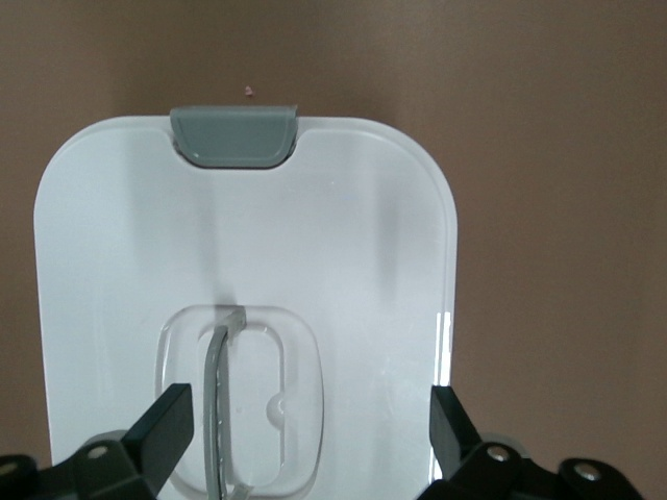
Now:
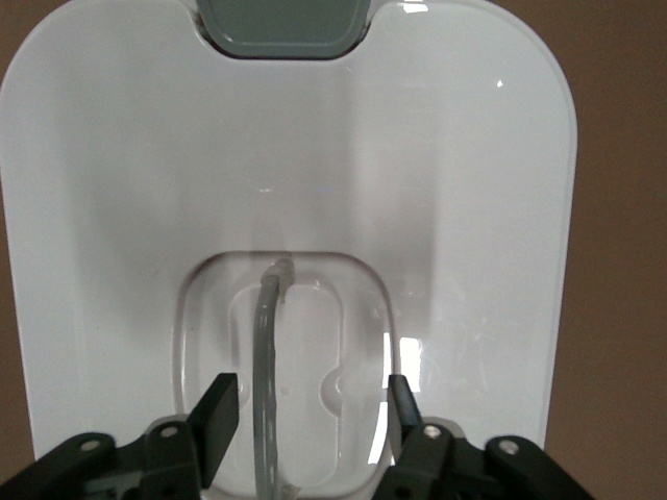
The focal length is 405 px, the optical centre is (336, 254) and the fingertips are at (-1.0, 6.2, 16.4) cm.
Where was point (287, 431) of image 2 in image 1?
[241, 441]
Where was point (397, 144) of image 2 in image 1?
[318, 228]
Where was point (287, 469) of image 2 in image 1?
[240, 471]
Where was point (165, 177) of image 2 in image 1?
[151, 250]
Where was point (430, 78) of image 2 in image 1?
[341, 182]
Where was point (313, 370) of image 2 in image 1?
[260, 394]
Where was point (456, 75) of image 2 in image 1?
[360, 178]
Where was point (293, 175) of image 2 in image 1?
[244, 250]
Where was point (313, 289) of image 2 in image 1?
[259, 333]
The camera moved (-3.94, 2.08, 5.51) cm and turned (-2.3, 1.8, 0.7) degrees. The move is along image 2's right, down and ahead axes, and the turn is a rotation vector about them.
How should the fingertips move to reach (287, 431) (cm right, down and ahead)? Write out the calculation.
Match in image 1: (241, 441)
Lens distortion: small
Corrected for the turn = (241, 441) rotated by (2.3, -1.8, -0.7) degrees = (231, 424)
Shift in x = 231 - 287 = -56 px
Pixels from centre = 231 - 336 = -105 px
Depth = (focal length * move right - pixels from centre * move ahead) / shift = (405 * (-3.94) - (-105) * 5.51) / (-56) = (-1595.7 - (-578.55)) / (-56) = -1017.15 / (-56) = 18.2 cm
Right of the camera = (x - centre x) * depth / focal length = (287 - 336) * 18.2 / 405 = -2.2 cm
Down from the camera = (y - centre y) * depth / focal length = (431 - 254) * 18.2 / 405 = 8.0 cm
From the fingertips = (right, down, depth) - fingertips = (-2.2, 8.0, 18.2) - (-1.0, 6.2, 16.4) = (-1.2, 1.8, 1.8) cm
Between the fingers? no
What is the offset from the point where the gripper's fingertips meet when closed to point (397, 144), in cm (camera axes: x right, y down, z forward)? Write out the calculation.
Match in image 1: (318, 228)
Lens distortion: small
Corrected for the turn = (318, 228) rotated by (2.3, -1.8, -0.7) degrees = (305, 212)
Shift in x = 305 - 397 = -92 px
Pixels from centre = 305 - 336 = -31 px
Depth = (focal length * move right - pixels from centre * move ahead) / shift = (405 * (-3.94) - (-31) * 5.51) / (-92) = (-1595.7 - (-170.81)) / (-92) = -1424.89 / (-92) = 15.5 cm
Right of the camera = (x - centre x) * depth / focal length = (397 - 336) * 15.5 / 405 = 2.3 cm
Down from the camera = (y - centre y) * depth / focal length = (144 - 254) * 15.5 / 405 = -4.2 cm
From the fingertips = (right, down, depth) - fingertips = (2.3, -4.2, 15.5) - (-1.0, 6.2, 16.4) = (3.3, -10.4, -0.9) cm
Between the fingers? no
